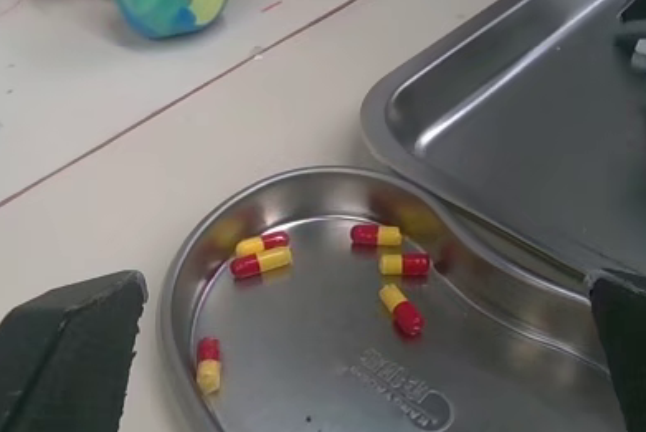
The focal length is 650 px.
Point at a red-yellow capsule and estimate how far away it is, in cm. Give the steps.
Pixel: (248, 265)
Edge pixels: (232, 270), (291, 255)
Apparent span = √((291 − 232)² + (270 − 255)²) = 61 px
Real span ≈ 2.3 cm
Distance = focal length × real span ÷ apparent span = 650 × 2.3 ÷ 61 = 24.5 cm
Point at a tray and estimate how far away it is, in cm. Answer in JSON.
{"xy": [479, 426], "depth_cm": 19.4}
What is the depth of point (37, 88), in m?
0.344
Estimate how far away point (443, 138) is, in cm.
29.1
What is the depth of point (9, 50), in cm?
37.6
